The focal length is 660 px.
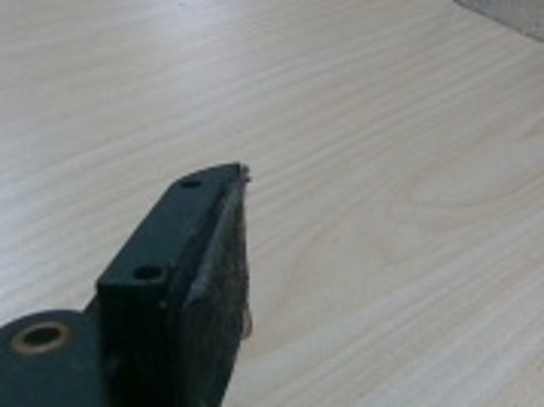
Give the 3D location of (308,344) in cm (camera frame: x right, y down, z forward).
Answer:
(1.1, 3.9, 18.3)

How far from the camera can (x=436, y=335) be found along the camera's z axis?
7.21 inches

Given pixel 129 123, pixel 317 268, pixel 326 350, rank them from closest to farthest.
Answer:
1. pixel 326 350
2. pixel 317 268
3. pixel 129 123

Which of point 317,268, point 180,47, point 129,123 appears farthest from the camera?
point 180,47

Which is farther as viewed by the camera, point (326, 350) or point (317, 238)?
point (317, 238)

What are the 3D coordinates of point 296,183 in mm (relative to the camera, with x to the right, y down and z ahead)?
(10, -7, 242)

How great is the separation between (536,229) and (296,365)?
0.10m

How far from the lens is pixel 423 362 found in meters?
0.18

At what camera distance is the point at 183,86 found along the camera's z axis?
0.31 meters

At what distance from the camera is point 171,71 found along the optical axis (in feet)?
1.05

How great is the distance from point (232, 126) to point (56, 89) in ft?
0.29

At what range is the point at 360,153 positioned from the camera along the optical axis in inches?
10.11

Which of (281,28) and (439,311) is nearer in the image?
(439,311)

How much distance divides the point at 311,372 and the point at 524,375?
57 millimetres

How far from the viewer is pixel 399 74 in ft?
1.02

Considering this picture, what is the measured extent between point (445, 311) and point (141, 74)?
7.67 inches

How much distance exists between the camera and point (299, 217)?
22.7 cm

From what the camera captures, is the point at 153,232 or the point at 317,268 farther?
the point at 317,268

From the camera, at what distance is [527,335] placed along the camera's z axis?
0.18 meters

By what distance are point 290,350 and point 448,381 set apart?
4.3 centimetres

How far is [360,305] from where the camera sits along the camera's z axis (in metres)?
0.19

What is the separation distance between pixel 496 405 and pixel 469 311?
32 mm

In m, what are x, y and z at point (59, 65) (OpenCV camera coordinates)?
(-0.101, -0.067, 0.330)
